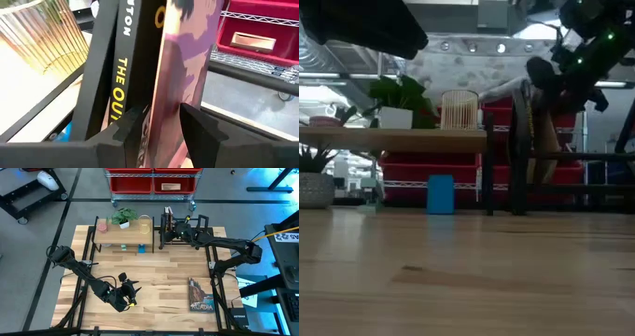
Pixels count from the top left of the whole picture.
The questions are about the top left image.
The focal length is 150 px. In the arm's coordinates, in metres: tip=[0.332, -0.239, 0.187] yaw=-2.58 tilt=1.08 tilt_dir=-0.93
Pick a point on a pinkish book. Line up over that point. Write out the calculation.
Pinkish book: at (180, 65)
Going straight down, the gripper lands at: (164, 110)
Gap right in the picture ≈ 0.013 m
Gap up in the picture ≈ 0.011 m
Picture right, in the arm's axes = (cos(yaw), sin(yaw)) = (cos(-2.58), sin(-2.58)) = (-0.846, -0.533)
Picture up, in the arm's axes = (-sin(yaw), cos(yaw)) = (0.533, -0.846)
Move = gap right · picture right + gap up · picture up = 0.013 · (-0.846, -0.533) + 0.011 · (0.533, -0.846) = (-0.005, -0.016) m
New position = tip + move = (0.332, -0.239) + (-0.005, -0.016) = (0.327, -0.255) m
Length of the move = √((-0.005)² + (-0.016)²) = 0.017 m
Lined up already (within 0.02 m)? 0.017 < 0.02, so yes
